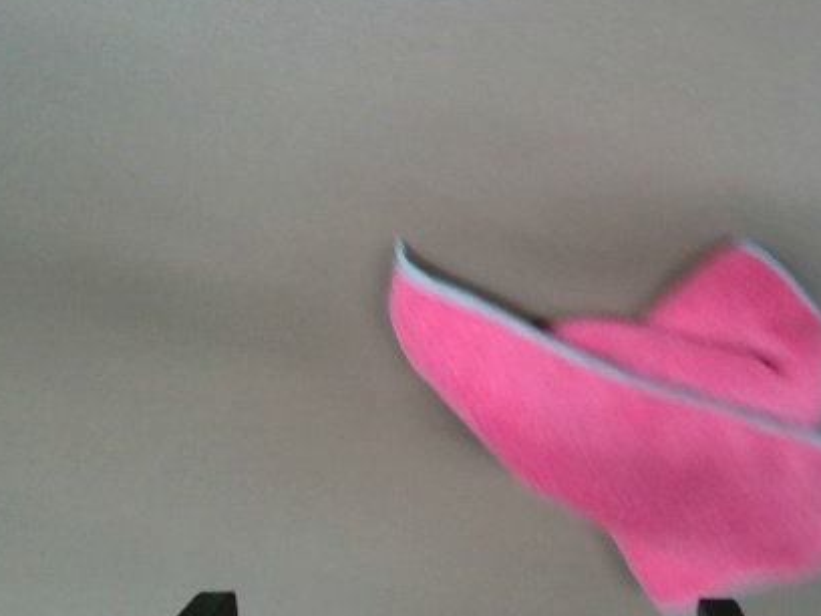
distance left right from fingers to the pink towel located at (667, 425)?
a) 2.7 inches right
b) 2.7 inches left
a)
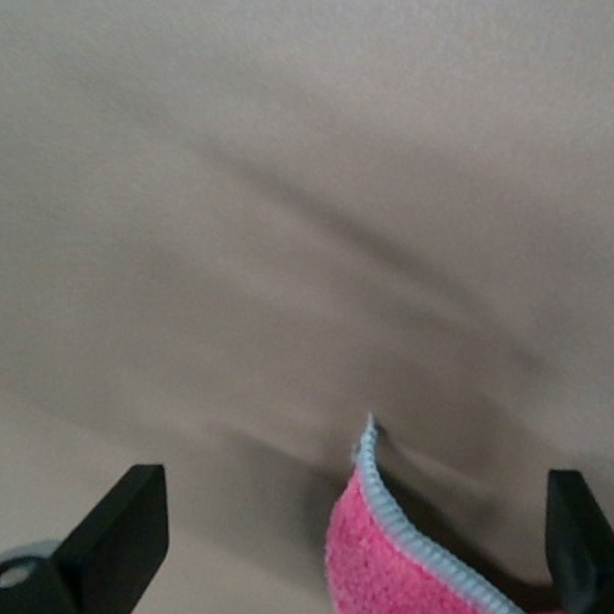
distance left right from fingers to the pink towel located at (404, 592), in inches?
0.4 inches right
